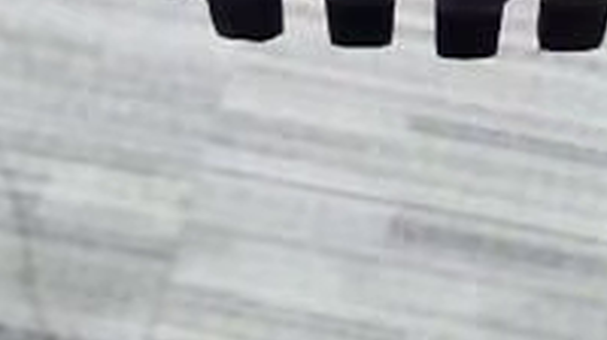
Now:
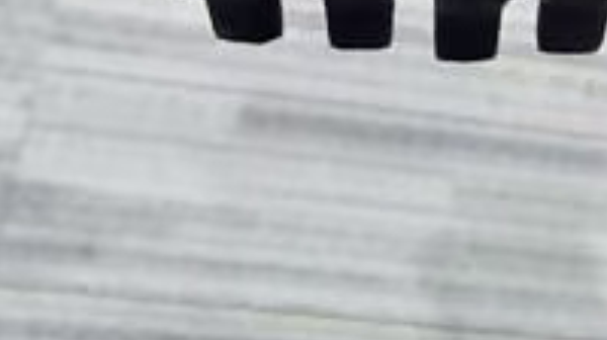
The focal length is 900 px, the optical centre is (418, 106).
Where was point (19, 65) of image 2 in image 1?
[182, 166]
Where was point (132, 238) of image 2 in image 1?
out of view
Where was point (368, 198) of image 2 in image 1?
[518, 324]
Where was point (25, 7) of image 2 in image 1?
[191, 109]
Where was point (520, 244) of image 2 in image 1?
out of view
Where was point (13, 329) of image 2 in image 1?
out of view
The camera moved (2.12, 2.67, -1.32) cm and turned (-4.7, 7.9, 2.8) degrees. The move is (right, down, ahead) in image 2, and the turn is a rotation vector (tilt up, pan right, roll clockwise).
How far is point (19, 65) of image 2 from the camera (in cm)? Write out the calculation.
Same point in image 1: (182, 166)
Lens distortion: small
Corrected for the turn = (182, 166) rotated by (4.7, -7.9, -2.8) degrees = (46, 108)
Shift in y = 108 - 65 = 43 px
Pixels from centre = 108 - 106 = 2 px
Depth = (focal length * move down - pixels from centre * move ahead) / shift = (900 * 2.67 - 2 * (-1.32)) / 43 = (2403 - (-2.64)) / 43 = 2405.64 / 43 = 55.9 cm
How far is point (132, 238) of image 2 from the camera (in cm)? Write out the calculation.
Same point in image 1: out of view, so can't triangulate
Estimated depth ~ 54.6 cm
